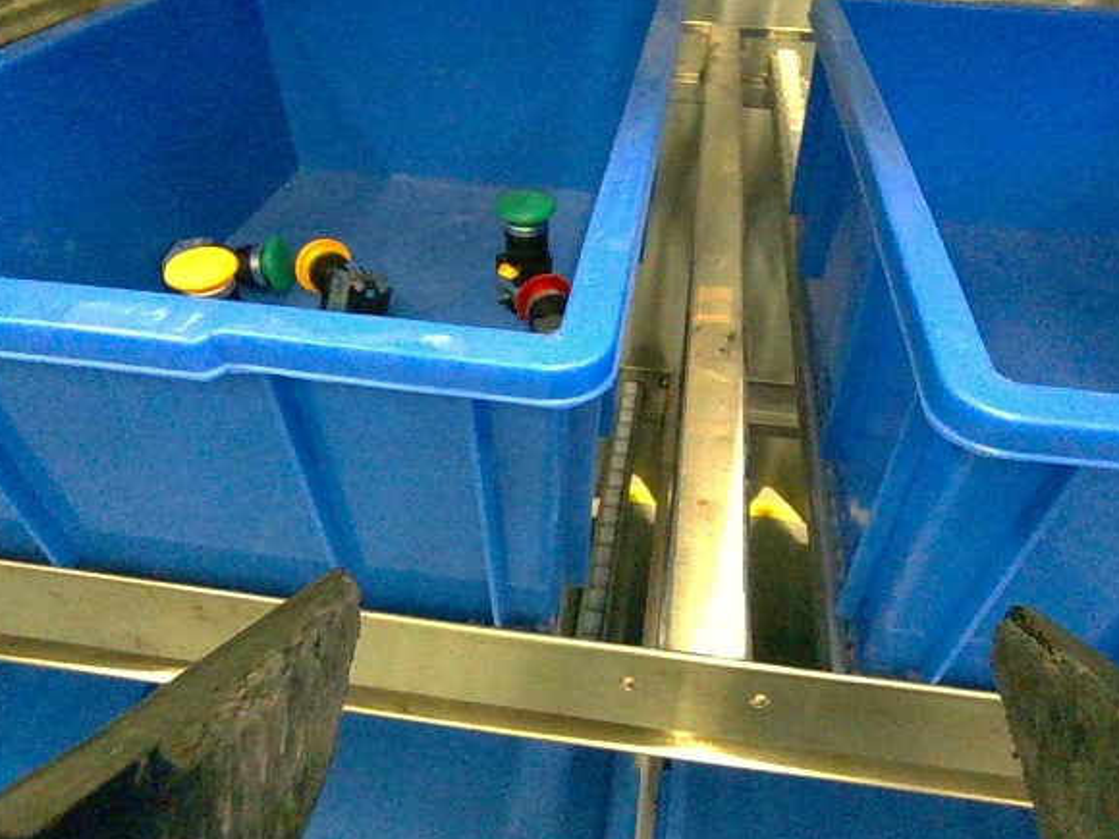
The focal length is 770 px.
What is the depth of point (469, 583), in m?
0.327
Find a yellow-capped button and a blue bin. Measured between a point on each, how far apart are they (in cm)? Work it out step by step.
Yellow-capped button: at (201, 267), depth ≈ 47.8 cm
Blue bin: at (375, 361), depth ≈ 22.5 cm
Difference across the image ≈ 20.3 cm
Depth difference = 47.8 − 22.5 = 25.3 cm
Total distance = √(difference across the image² + depth difference²) = √(20.3² + 25.3²) = 32.4 cm
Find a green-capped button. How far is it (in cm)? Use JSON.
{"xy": [523, 215], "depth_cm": 54.6}
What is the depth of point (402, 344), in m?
0.226
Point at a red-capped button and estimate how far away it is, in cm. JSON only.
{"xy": [543, 299], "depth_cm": 51.6}
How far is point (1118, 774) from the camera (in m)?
0.078
